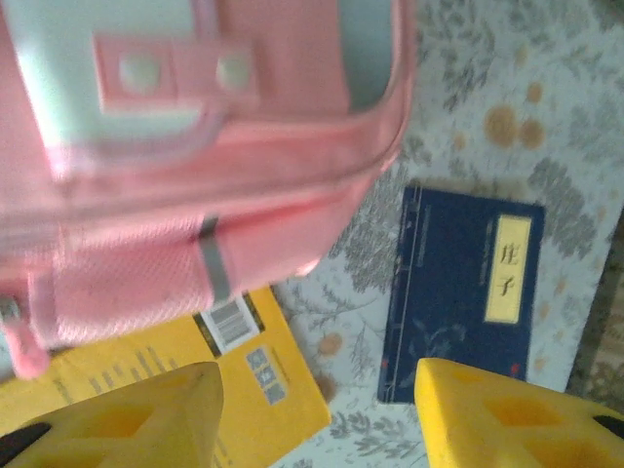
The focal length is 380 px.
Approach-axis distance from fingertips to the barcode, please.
136mm.
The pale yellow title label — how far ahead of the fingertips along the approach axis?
216mm.
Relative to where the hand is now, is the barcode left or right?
Left.
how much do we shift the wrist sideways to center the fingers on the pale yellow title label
170mm to the right.
